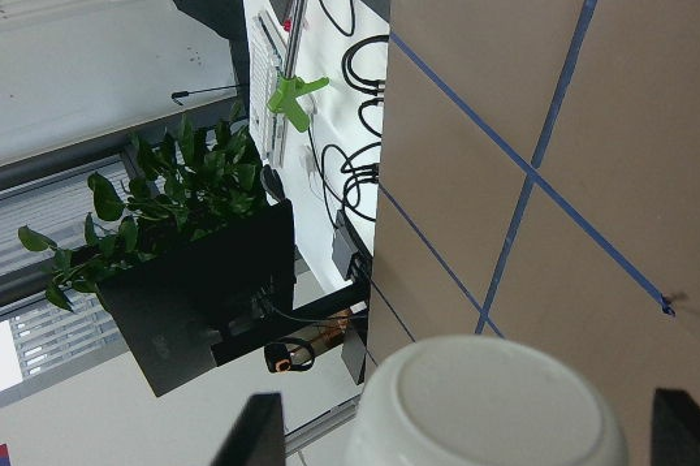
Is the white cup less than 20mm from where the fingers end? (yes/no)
No.
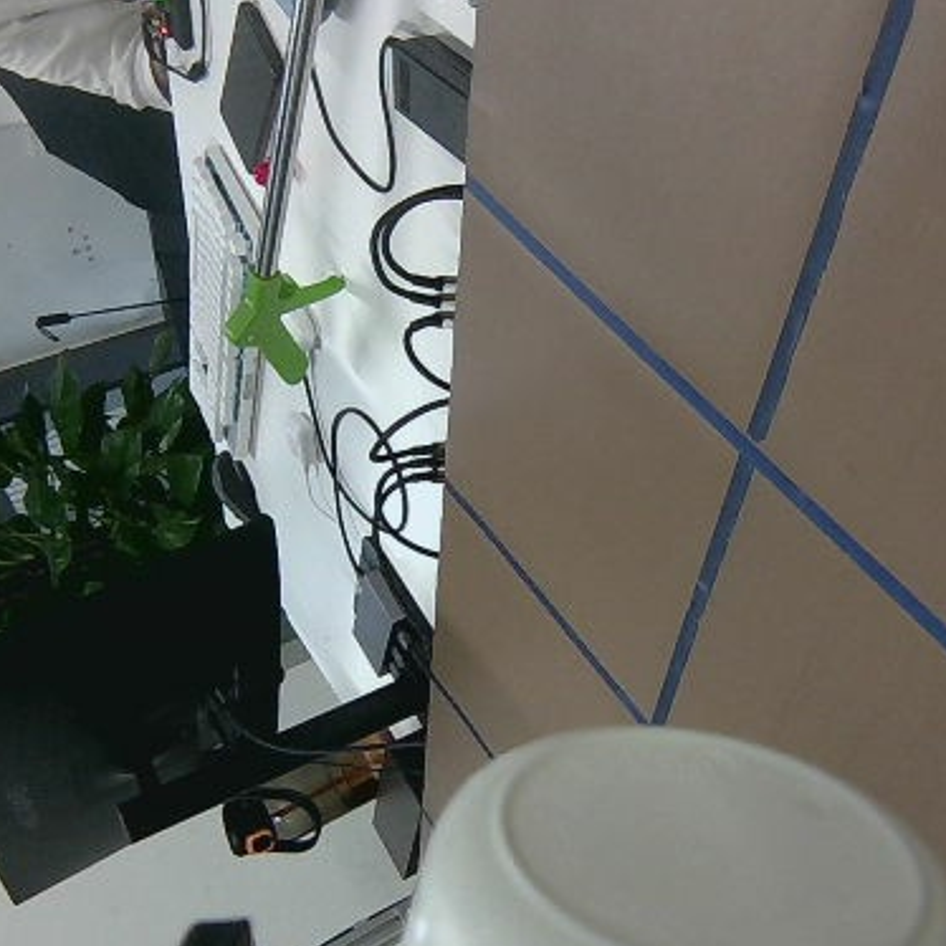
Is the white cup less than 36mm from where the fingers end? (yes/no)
No.
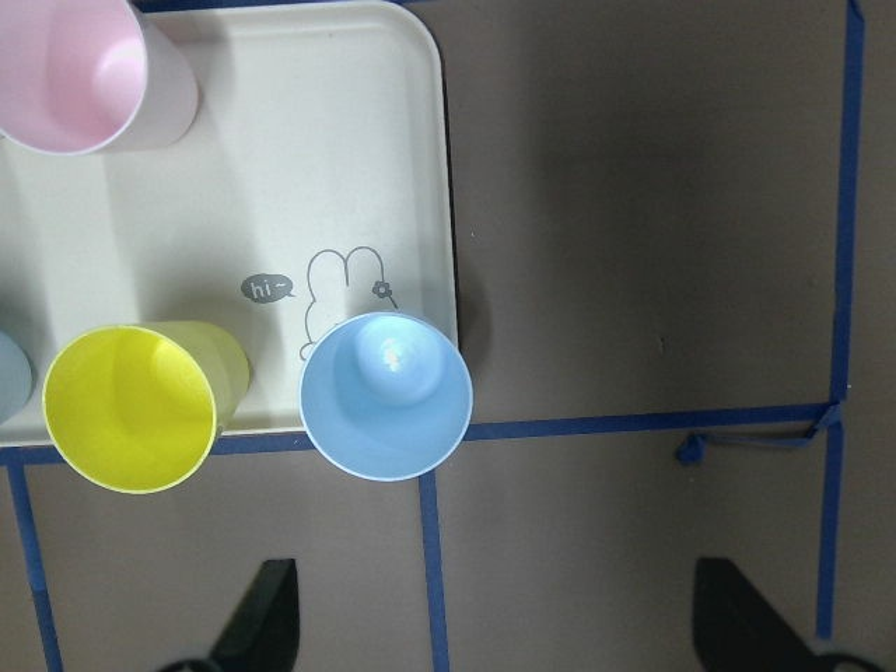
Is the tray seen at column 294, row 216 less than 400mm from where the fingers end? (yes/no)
Yes.
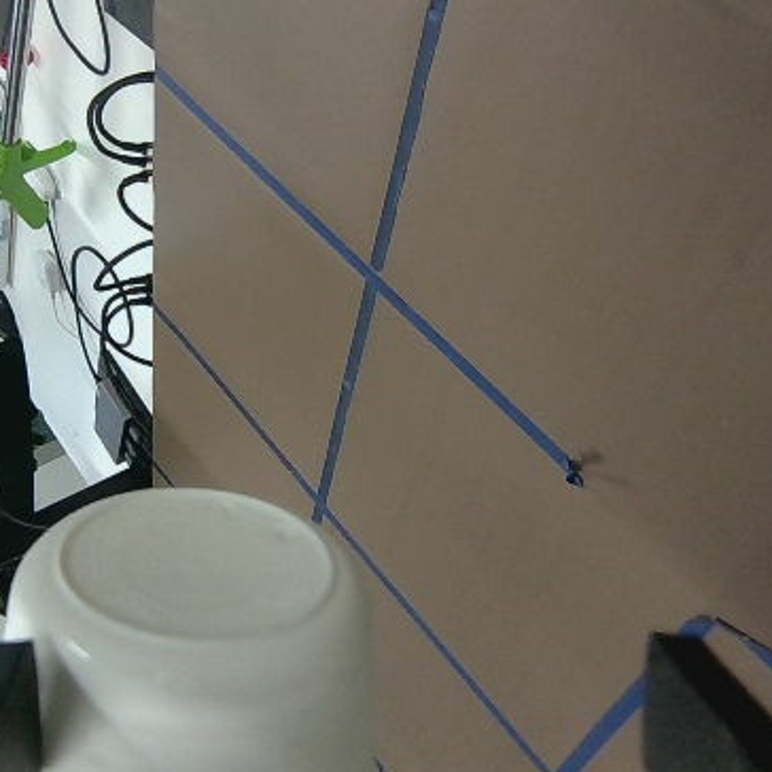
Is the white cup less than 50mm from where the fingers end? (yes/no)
Yes.
